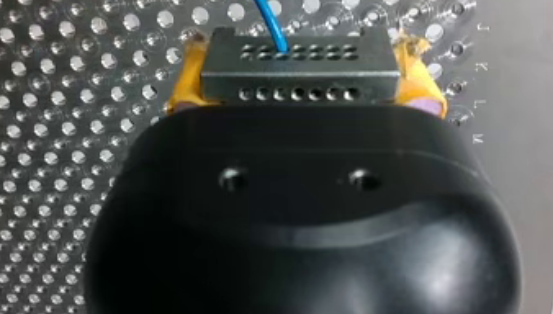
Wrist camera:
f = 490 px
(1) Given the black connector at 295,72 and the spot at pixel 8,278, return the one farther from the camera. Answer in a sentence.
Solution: Between the black connector at 295,72 and the spot at pixel 8,278, the object deeper in the scene is the spot at pixel 8,278.
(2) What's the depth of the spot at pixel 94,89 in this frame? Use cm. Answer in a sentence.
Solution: Seen from the camera, the spot at pixel 94,89 lies at a depth of 29.7 cm.
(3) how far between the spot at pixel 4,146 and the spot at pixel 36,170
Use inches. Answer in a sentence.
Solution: The spot at pixel 36,170 lies at a distance from the spot at pixel 4,146 of about 1.0 in.
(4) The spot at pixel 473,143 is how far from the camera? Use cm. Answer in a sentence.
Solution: Along the camera's viewing axis, the spot at pixel 473,143 is 27.1 cm out.
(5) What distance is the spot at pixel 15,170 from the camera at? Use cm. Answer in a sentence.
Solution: Measured from the camera, the spot at pixel 15,170 is 33.8 cm away.
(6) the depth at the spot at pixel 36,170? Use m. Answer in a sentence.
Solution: From the lens, the spot at pixel 36,170 is about 0.333 m away.
